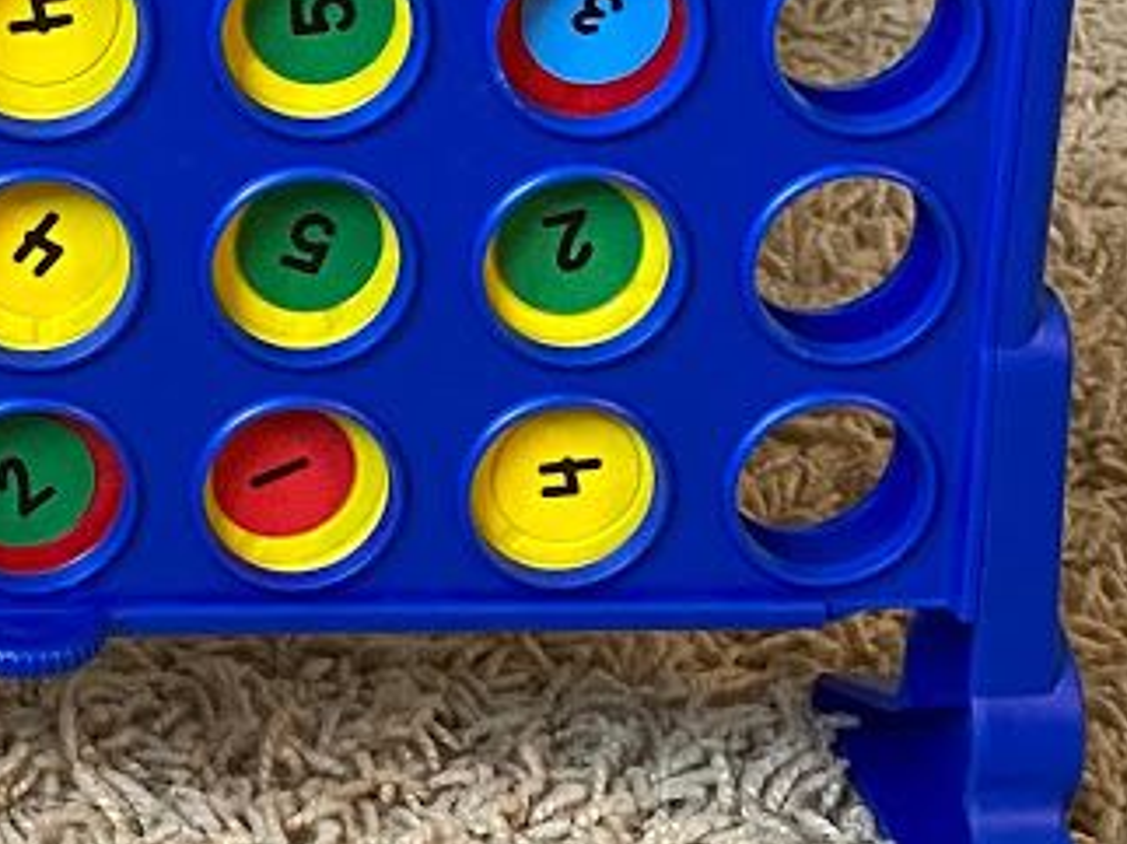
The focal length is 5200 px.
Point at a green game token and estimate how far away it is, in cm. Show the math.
Pixel: (320, 33)
Opposite edges: (225, 61), (411, 1)
Span in pixels = √((411 - 225)² + (61 - 1)²) = 195 px
True span ≈ 2.6 cm
Depth = focal length × true span / span in pixels = 5200 × 2.6 / 195 = 69.3 cm
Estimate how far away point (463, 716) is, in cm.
74.7
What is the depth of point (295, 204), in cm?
69.0
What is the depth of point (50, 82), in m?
0.678
